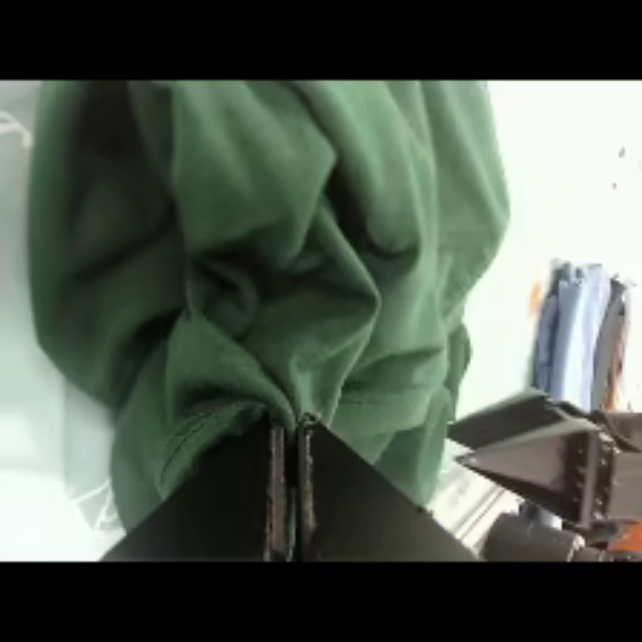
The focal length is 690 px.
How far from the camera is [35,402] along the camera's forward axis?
204mm

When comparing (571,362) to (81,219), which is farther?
(571,362)

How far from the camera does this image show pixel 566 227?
69.5 centimetres

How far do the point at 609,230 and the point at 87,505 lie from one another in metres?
0.824

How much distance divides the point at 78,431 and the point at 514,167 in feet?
1.380

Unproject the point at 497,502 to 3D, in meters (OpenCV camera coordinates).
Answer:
(0.182, 0.157, 0.632)

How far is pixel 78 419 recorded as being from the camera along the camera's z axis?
8.59 inches

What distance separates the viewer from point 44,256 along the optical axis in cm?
19.3

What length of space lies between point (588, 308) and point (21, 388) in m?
0.672

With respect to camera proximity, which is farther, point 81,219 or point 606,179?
point 606,179

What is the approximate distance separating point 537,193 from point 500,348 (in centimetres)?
13.9

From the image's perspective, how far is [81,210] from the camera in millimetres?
193

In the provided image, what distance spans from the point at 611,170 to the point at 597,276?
0.502 ft

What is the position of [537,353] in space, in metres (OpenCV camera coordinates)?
(0.239, 0.022, 0.692)

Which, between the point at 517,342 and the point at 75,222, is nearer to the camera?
the point at 75,222

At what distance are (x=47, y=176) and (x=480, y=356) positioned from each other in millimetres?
418

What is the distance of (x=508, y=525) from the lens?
1.983ft

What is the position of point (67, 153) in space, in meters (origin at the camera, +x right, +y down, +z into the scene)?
(-0.063, -0.049, 0.188)

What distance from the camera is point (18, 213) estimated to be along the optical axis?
18.9cm

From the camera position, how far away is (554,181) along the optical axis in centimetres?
63.2

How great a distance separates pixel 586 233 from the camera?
2.545 ft
